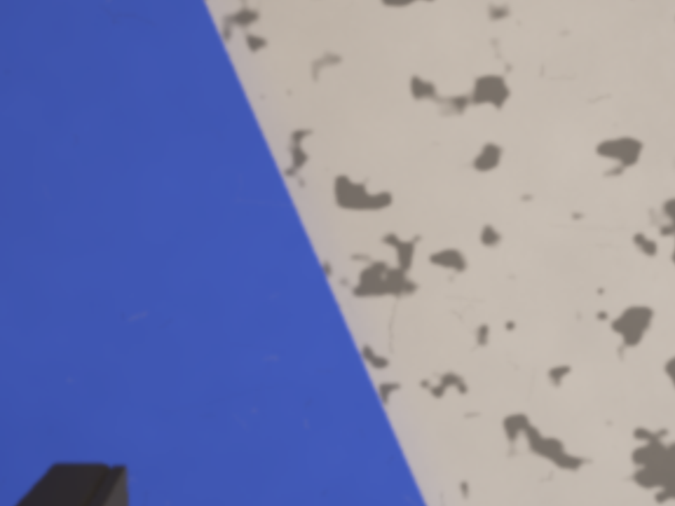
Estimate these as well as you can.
Checking: how far is pixel x=561, y=3 from my camera right now? 23.6 centimeters
Please tell me the depth of pixel x=472, y=200 as seen from the camera. 24.8 centimeters
Give the 3D distance separating pixel x=472, y=200 and pixel x=141, y=219. 7.0 centimeters
From this vantage point, how far off is pixel x=261, y=345? 25.6 centimeters
